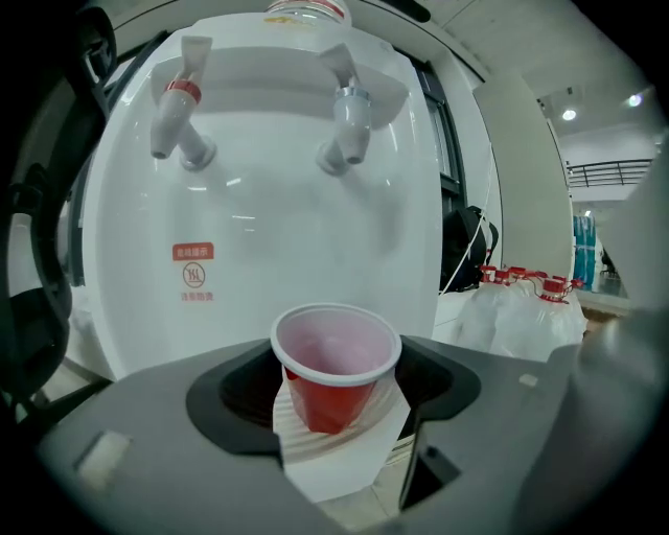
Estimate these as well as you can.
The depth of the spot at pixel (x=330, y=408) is 7.1 centimeters.
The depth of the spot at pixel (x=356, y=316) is 10.1 centimeters.
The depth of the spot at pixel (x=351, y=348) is 10.1 centimeters.
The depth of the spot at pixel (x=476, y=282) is 58.7 centimeters.
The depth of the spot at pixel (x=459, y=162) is 85.6 centimeters.
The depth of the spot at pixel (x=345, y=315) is 10.2 centimeters.
